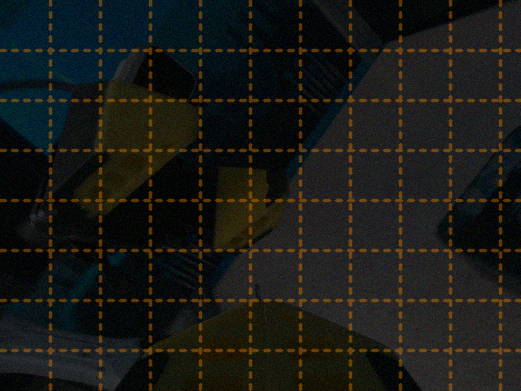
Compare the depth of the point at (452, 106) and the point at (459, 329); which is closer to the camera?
I'd say the point at (459, 329).
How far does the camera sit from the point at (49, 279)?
674 mm.
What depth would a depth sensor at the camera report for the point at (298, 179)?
The depth is 709 mm.
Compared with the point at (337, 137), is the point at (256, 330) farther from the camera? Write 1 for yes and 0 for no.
0
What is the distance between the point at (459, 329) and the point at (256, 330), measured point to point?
~304 mm
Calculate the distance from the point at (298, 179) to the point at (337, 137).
That's roughly 123 mm.
